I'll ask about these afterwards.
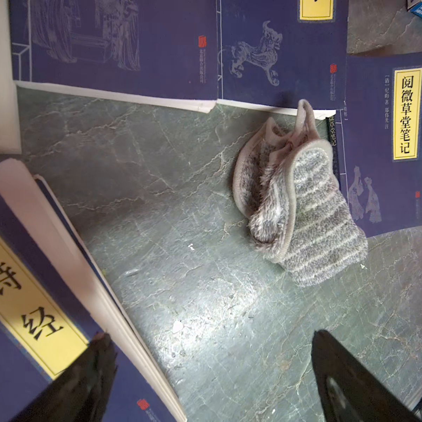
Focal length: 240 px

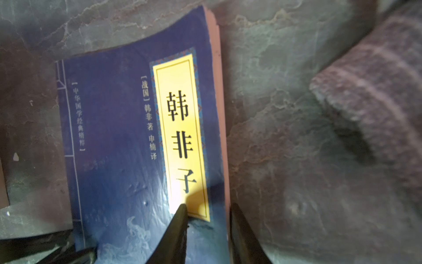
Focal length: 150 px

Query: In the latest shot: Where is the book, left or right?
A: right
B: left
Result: B
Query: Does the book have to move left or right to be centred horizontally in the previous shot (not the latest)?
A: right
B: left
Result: B
